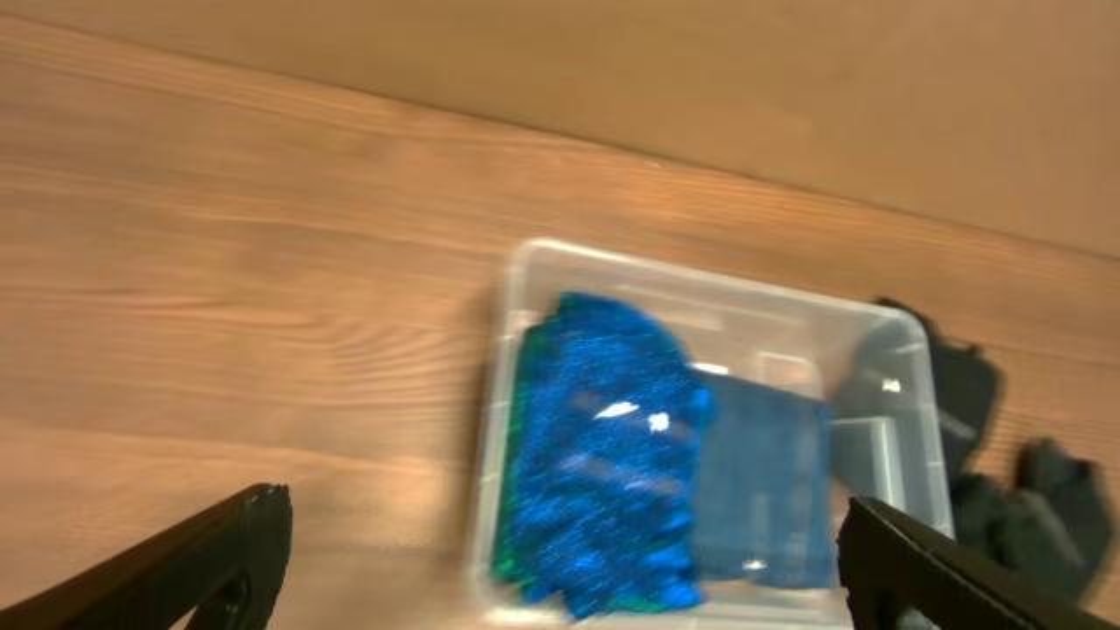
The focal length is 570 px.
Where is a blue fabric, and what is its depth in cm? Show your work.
Pixel: (763, 532)
Edges: (761, 584), (773, 388)
Span in pixels = √((773 − 761)² + (584 − 388)²) = 196 px
Real span ≈ 17.5 cm
Distance = focal length × real span / span in pixels = 570 × 17.5 / 196 = 50.9 cm
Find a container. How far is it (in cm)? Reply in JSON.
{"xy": [830, 349], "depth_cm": 60.1}
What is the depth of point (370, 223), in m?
0.569
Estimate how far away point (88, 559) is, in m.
0.426
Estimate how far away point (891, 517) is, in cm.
8.1
